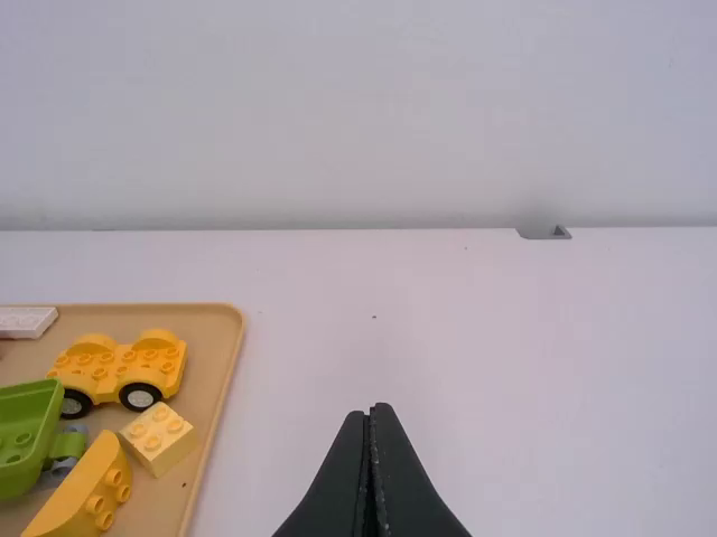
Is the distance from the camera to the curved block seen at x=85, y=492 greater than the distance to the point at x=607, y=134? no
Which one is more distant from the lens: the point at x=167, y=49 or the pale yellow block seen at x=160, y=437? the point at x=167, y=49
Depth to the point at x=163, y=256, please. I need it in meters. 0.501 meters
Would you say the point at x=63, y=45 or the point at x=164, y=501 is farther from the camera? the point at x=63, y=45
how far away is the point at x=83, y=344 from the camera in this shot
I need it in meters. 0.335 meters
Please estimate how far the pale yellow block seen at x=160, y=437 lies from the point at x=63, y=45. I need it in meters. 0.439 meters
